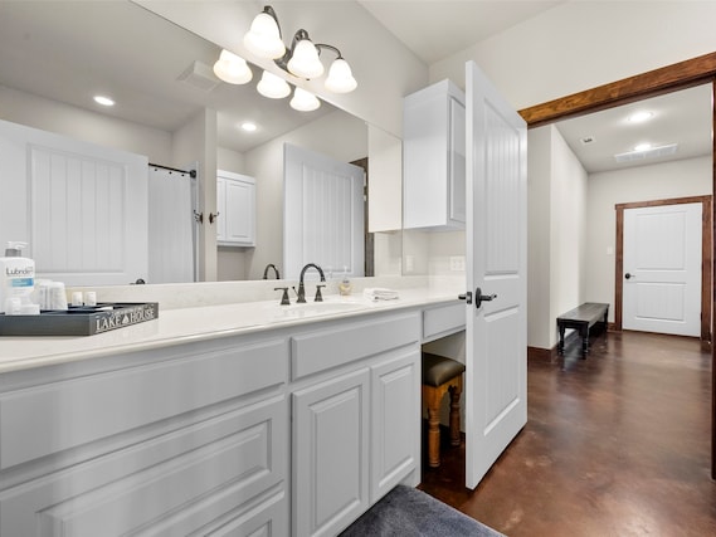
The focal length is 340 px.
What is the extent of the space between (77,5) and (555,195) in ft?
14.5

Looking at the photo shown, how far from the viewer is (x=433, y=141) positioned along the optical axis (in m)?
2.23

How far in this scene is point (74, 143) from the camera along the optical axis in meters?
1.10

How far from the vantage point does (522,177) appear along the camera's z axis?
213 centimetres

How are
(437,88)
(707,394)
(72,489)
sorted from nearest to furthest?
(72,489), (437,88), (707,394)

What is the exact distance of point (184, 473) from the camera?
781 millimetres

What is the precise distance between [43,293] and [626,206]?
702 centimetres

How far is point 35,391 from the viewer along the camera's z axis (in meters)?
0.58

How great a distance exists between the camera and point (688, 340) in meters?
4.91

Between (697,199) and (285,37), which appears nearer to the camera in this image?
(285,37)

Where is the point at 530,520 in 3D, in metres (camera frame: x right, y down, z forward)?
(0.71, 1.04, 1.41)

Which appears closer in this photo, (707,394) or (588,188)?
(707,394)

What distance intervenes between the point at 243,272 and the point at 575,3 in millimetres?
2476

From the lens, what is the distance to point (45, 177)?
1.03 metres

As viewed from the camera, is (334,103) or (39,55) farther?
(334,103)

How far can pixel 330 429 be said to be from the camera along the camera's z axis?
1.13 metres

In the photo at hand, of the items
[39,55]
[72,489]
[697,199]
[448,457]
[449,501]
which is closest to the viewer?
[72,489]

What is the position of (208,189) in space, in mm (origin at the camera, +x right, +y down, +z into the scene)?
(-646, -342, 1461)

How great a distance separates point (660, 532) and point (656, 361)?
318cm

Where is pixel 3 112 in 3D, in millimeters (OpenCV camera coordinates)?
(-1028, -452, 975)

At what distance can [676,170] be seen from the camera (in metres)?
5.17

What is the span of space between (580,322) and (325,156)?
355 centimetres

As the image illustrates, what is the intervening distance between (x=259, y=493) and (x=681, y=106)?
4939 mm
